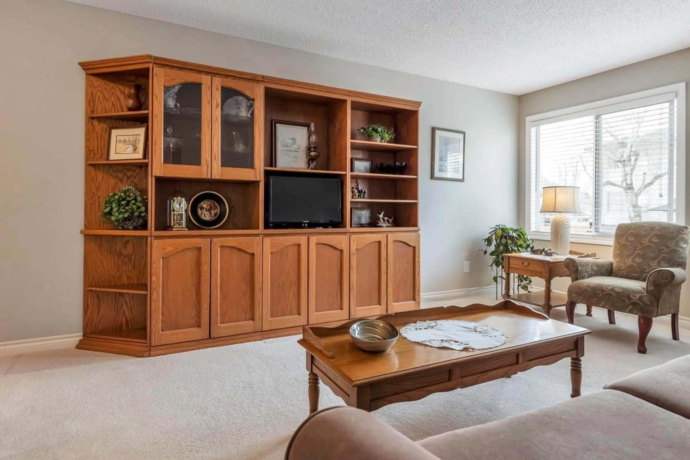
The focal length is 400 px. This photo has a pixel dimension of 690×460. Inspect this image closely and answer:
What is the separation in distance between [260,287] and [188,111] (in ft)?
4.84

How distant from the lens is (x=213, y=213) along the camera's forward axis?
11.0 ft

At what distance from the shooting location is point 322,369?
1.79 meters

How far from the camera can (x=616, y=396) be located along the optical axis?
1.27 metres

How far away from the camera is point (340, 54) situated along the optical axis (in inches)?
153

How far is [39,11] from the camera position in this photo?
2.88 m

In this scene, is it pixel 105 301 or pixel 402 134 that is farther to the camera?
pixel 402 134

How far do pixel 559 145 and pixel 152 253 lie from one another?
14.9 feet

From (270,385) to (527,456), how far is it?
1763mm

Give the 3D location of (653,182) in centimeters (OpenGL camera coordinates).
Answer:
(307, 47, -390)

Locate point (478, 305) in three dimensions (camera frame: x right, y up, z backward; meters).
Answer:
(0.84, -0.47, -2.51)

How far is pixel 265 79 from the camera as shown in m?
3.29

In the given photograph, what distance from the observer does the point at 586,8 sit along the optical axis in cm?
287

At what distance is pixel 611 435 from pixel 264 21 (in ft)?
11.2

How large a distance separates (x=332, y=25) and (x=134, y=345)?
9.53 ft

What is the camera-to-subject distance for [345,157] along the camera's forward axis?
12.1 ft

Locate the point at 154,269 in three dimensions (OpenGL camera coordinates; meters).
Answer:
(-1.36, -0.28, -2.93)

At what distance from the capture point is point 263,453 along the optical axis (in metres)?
1.78

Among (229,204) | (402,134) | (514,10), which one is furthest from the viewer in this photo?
(402,134)

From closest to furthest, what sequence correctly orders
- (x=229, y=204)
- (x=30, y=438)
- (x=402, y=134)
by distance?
(x=30, y=438), (x=229, y=204), (x=402, y=134)

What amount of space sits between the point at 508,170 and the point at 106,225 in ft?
14.9

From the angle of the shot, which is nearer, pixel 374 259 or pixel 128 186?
pixel 128 186
